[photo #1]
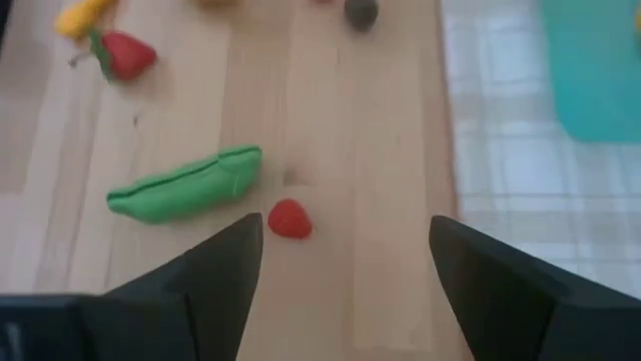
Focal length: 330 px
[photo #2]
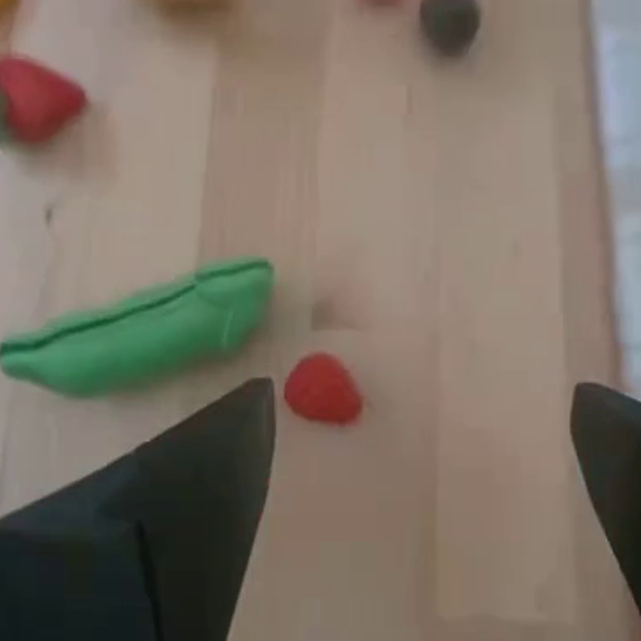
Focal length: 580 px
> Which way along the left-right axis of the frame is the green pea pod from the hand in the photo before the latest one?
left
